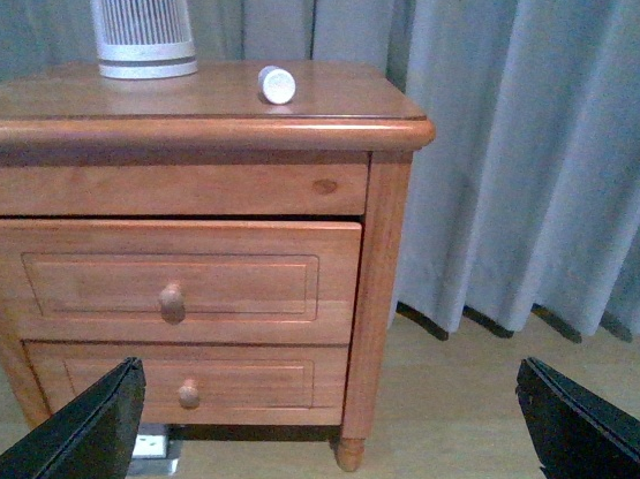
Ignore everything else; how wide is the bottle? Tell me briefly.
About 3.4 centimeters across.
Report the depth value at the round knob. Tell me briefly.
About 47.2 centimeters from the camera.
Give me the depth of the drawer. Tell me briefly.
Roughly 46.6 centimeters.
